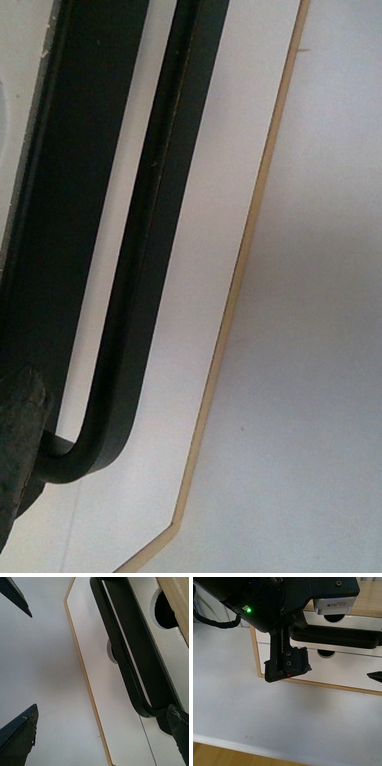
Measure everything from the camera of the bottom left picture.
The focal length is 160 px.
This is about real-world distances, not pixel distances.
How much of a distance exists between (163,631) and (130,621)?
0.033 metres

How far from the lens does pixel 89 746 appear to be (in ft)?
0.847

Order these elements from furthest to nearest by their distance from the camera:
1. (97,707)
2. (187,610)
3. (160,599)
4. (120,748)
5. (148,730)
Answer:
(97,707)
(120,748)
(148,730)
(160,599)
(187,610)

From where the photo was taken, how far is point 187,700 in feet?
0.430

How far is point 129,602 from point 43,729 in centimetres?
21.1

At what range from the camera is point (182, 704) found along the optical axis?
135mm

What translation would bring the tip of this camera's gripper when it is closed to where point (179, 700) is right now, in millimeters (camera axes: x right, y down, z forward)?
(70, 1, 36)

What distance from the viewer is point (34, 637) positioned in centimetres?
28.2

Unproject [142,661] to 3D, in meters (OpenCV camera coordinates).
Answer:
(0.045, -0.009, 0.147)

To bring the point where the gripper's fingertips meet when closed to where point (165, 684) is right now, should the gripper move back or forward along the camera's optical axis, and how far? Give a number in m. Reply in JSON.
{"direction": "forward", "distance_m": 0.040}

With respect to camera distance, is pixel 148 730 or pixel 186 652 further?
pixel 148 730

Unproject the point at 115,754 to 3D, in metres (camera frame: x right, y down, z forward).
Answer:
(0.033, 0.126, 0.237)

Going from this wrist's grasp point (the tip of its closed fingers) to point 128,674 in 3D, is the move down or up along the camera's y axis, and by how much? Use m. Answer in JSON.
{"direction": "up", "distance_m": 0.021}

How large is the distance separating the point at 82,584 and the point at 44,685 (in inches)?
6.90

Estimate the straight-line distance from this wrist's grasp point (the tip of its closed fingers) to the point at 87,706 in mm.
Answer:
185

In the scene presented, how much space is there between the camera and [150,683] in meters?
0.142

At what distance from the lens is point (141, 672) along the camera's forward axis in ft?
0.476

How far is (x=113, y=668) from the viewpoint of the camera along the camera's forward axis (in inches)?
8.33

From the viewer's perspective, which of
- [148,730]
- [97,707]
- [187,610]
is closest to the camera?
[187,610]

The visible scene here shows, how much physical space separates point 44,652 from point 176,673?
0.220m

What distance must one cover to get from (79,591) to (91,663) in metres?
0.123

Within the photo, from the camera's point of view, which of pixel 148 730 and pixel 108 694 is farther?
pixel 108 694

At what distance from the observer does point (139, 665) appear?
0.147m

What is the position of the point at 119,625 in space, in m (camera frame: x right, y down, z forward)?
(0.025, -0.047, 0.160)

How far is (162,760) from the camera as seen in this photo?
15.9 cm

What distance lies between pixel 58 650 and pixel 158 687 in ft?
0.672
